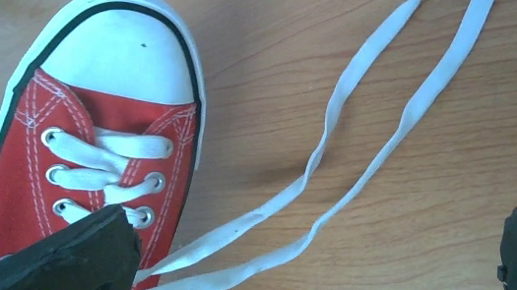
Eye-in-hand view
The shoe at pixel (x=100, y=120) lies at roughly 169 mm from the camera.
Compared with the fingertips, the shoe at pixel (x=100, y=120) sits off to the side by 96 mm left.
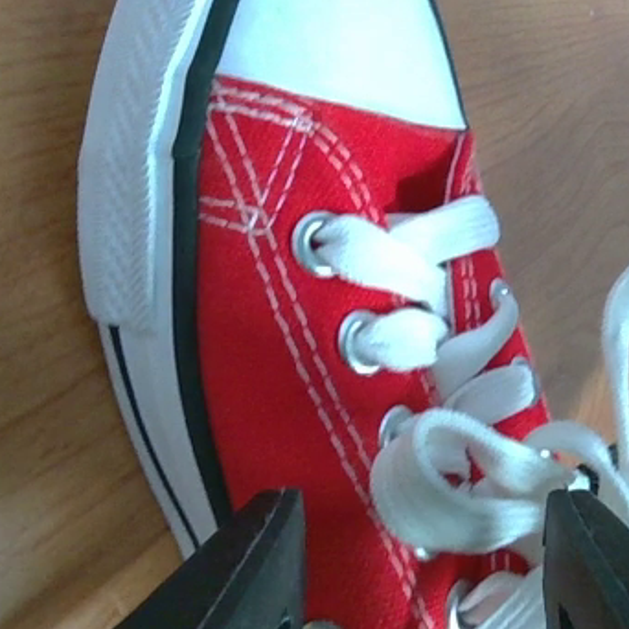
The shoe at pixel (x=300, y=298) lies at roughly 106 mm from the camera.
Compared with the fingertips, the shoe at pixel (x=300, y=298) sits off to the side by 19 mm left.
